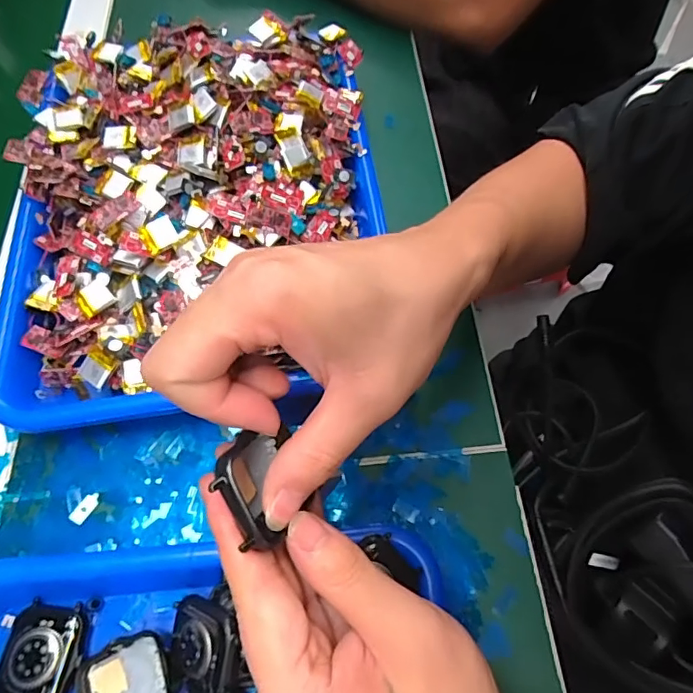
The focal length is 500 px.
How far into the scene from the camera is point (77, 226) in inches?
13.68

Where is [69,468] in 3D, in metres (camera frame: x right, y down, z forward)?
(-0.165, 0.072, 0.315)

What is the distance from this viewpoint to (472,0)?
1.403 ft

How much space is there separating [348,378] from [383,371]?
0.013 m

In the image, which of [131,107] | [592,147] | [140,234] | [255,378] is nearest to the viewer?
[255,378]

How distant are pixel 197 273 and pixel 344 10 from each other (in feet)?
1.166

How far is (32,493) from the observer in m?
0.309

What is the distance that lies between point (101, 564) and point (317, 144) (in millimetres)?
292

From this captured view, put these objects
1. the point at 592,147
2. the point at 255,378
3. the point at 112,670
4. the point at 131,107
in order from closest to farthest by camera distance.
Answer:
the point at 255,378 → the point at 112,670 → the point at 592,147 → the point at 131,107

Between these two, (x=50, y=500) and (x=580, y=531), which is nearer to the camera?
(x=50, y=500)

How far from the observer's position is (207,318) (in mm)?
160

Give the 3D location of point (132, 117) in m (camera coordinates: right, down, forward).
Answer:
(-0.152, -0.164, 0.360)

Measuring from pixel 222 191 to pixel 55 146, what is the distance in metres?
0.137

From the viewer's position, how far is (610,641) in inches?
13.39

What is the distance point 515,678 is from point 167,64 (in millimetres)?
469

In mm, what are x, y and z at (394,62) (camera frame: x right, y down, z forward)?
(46, -272, 465)

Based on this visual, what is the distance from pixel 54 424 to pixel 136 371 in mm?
51

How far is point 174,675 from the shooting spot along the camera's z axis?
0.255 metres

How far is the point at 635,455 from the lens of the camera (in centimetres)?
36.8

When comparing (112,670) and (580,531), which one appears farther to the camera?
(580,531)

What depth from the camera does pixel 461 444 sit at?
316mm

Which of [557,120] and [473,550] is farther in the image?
[557,120]

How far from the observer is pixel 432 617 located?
17.8 centimetres
